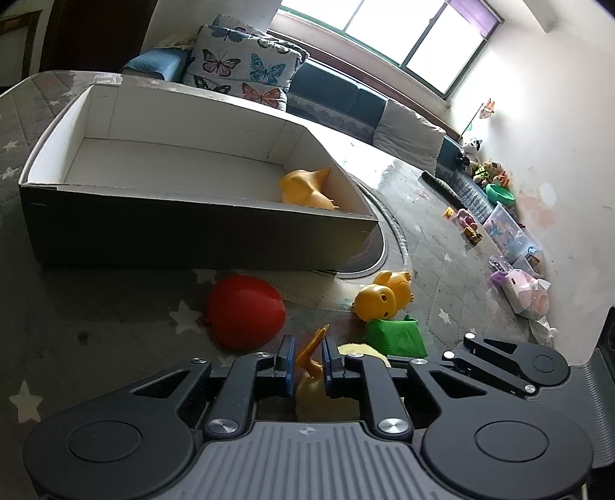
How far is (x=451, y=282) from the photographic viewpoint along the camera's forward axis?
1.299 ft

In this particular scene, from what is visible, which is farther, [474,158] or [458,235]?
[474,158]

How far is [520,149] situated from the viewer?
1869mm

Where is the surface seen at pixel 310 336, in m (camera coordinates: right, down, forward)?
(0.002, 0.067, 0.221)

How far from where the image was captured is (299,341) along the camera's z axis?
0.213 m

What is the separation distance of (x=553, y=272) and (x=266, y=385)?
2.288 m

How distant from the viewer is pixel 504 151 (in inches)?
79.10

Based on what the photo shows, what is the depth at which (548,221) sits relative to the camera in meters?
1.630

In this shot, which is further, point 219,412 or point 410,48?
point 410,48

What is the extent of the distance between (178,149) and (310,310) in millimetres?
239

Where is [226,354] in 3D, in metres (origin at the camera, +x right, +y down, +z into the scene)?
(-0.054, 0.068, 0.179)

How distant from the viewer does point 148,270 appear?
19.4cm

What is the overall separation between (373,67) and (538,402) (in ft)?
9.118

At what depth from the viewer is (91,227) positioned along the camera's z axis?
0.142m

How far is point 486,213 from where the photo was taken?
6.365 feet

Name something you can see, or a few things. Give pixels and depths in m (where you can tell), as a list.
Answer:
- butterfly-print cushion (244, 67): 1.331 m
- window (416, 31)
- dark sofa (346, 96): 1.794 m

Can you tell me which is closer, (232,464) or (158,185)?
(232,464)

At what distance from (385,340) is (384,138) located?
79.14 inches
